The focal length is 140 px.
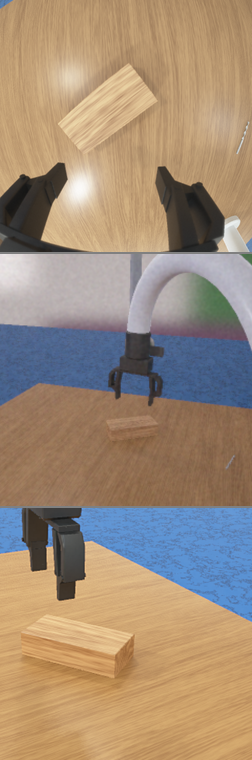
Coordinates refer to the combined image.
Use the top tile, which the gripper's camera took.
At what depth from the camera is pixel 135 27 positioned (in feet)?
0.531

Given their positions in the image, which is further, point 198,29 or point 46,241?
point 46,241

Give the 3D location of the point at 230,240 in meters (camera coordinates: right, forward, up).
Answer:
(0.271, 0.208, -0.295)

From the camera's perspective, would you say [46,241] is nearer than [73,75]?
No

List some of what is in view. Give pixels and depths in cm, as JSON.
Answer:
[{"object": "block", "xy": [107, 109], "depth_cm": 16.4}]

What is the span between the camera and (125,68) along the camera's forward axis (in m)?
0.151

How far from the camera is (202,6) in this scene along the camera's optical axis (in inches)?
5.65

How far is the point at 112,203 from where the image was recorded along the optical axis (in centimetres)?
24.1

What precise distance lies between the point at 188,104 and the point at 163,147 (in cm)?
7.4

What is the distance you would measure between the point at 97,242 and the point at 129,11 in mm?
503

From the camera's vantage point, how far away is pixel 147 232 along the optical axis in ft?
0.876

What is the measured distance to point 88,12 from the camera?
0.155 metres

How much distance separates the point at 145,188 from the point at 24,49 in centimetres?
31.8

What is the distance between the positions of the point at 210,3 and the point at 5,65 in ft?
1.220

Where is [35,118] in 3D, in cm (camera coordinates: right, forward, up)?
(-15.0, 20.1, 1.2)

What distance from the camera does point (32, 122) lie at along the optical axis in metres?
0.203

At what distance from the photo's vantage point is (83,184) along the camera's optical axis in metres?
0.230

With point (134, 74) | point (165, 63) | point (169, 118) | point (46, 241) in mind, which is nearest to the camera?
point (134, 74)
